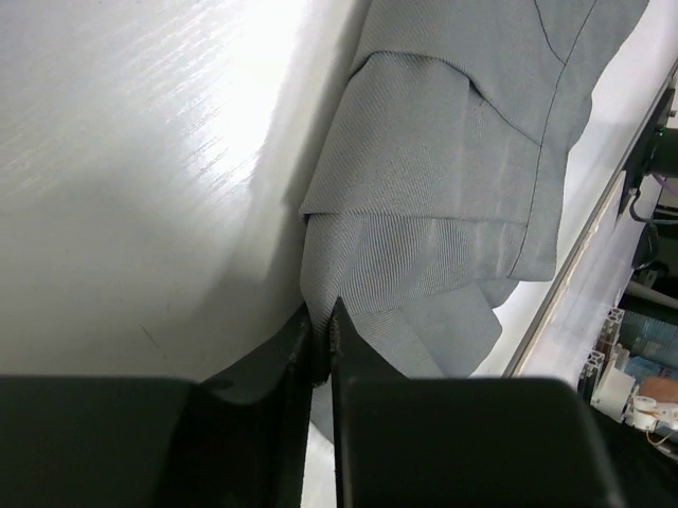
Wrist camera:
<question>Checking: how far is the spot at (x=145, y=175) from my camera right now in cm? Just the number.</question>
<answer>9.4</answer>
<question>Of the two, the spot at (x=573, y=380) and the spot at (x=112, y=18), which one is farther back?</question>
<answer>spot at (x=573, y=380)</answer>
<question>How far off is the spot at (x=602, y=356) from the spot at (x=145, y=175) in cm? Just the number.</question>
<answer>99.0</answer>
<question>What's the camera-distance offset of the spot at (x=602, y=356) beyond the spot at (x=293, y=241) in cm? Just the number.</question>
<answer>72.2</answer>
<question>distance camera the spot at (x=598, y=87)
[cm] Just the number.</question>
<answer>33.1</answer>
<question>Find the real distance, not the image one, between the spot at (x=167, y=234) and the spot at (x=573, y=380). [cm] Just the number.</question>
<answer>85.7</answer>
